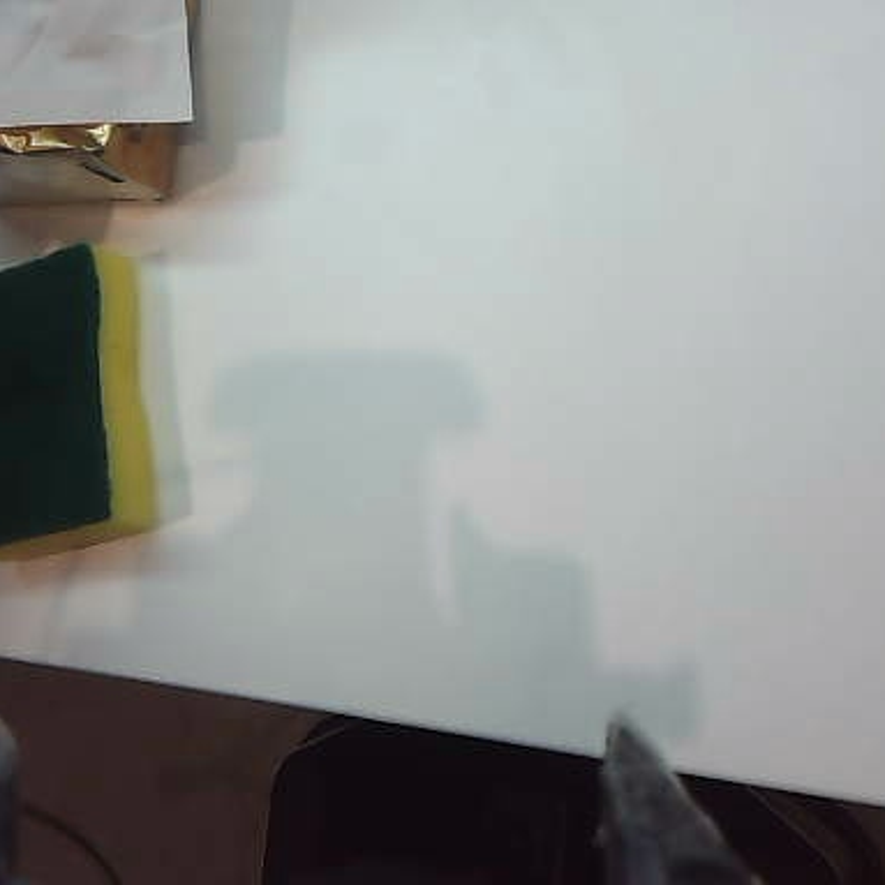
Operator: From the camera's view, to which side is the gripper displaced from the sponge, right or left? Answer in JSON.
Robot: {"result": "right"}
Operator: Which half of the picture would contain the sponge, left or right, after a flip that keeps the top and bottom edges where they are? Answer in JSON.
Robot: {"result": "right"}
